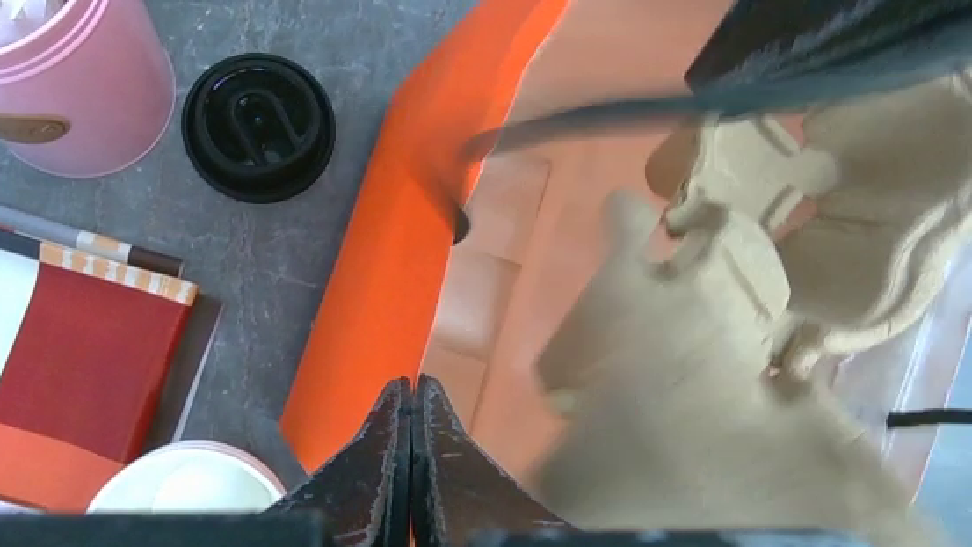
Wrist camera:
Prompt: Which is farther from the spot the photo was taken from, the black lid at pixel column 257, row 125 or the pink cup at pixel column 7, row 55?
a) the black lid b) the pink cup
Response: a)

